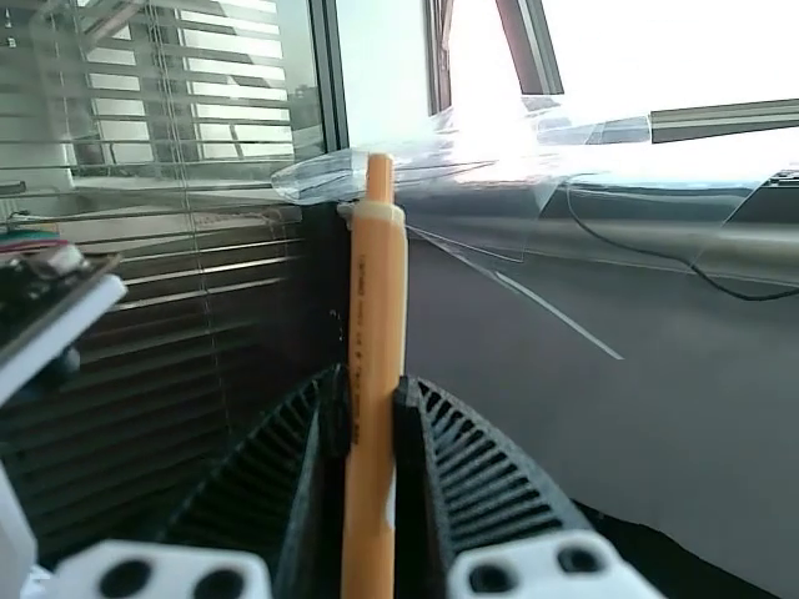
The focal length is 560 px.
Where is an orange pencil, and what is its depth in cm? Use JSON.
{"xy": [378, 286], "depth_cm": 13.0}
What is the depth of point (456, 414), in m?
0.12
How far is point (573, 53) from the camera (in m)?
0.84
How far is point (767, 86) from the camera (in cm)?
70.1
